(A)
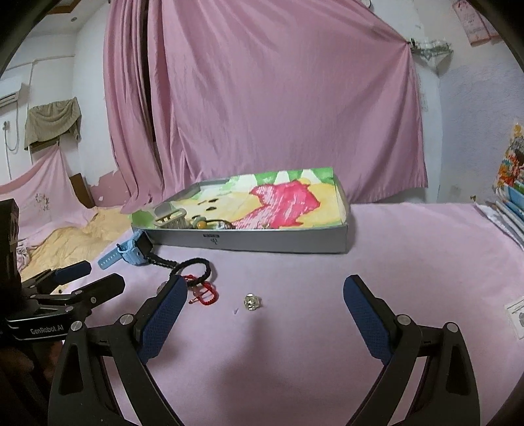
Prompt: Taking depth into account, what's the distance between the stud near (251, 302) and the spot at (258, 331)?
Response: about 29 mm

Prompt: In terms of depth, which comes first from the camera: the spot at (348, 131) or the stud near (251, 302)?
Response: the stud near (251, 302)

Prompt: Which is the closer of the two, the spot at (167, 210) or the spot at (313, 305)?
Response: the spot at (313, 305)

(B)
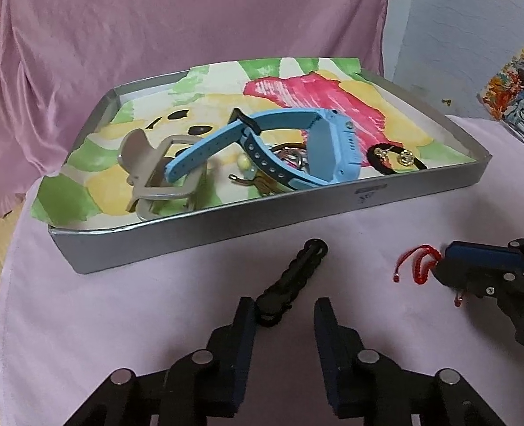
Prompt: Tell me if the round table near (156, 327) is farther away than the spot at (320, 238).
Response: nope

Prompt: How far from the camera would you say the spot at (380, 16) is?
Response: about 854 mm

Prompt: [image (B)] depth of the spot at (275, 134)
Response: about 234 mm

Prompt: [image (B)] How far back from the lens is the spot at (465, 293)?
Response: about 127 mm

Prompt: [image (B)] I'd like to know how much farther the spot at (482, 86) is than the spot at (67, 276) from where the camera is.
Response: about 609 mm

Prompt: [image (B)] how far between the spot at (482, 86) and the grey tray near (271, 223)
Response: about 1180 mm

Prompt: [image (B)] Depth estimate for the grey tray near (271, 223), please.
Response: about 150 mm

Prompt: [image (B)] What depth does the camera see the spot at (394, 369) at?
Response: about 60 mm

